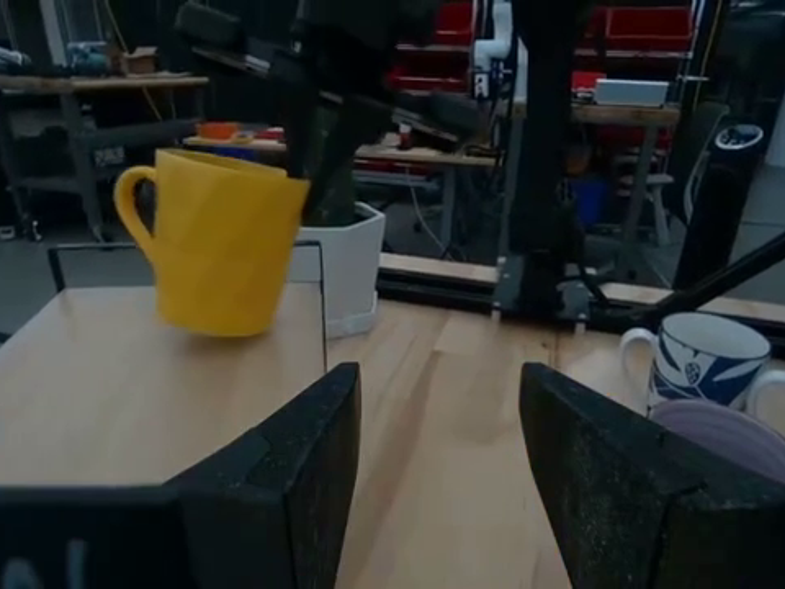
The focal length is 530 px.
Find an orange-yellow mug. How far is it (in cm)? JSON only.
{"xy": [218, 251], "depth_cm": 29.8}
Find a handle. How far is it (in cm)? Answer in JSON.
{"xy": [130, 221], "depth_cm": 32.1}
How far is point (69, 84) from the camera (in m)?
3.171
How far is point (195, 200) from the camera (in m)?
0.286
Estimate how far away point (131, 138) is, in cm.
343.9
